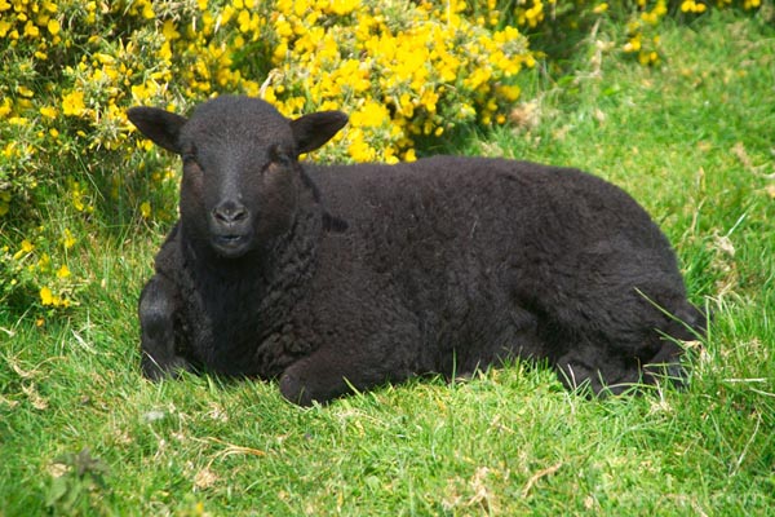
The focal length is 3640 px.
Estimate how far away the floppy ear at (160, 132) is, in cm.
438.0
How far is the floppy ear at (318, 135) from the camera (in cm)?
438.0
